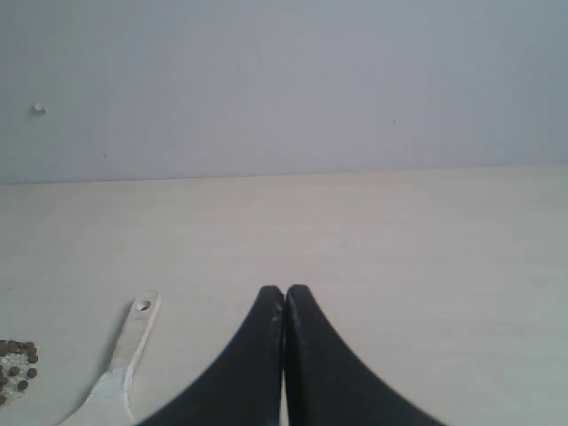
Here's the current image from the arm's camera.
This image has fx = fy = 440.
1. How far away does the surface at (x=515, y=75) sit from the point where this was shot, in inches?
23.9 in
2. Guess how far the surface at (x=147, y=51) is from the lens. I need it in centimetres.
62.7 cm
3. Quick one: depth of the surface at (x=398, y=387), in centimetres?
33.5 cm
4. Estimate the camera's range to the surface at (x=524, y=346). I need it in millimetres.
362 mm
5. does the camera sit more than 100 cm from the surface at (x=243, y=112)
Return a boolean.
false
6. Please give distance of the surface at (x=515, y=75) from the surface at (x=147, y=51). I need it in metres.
0.514 m
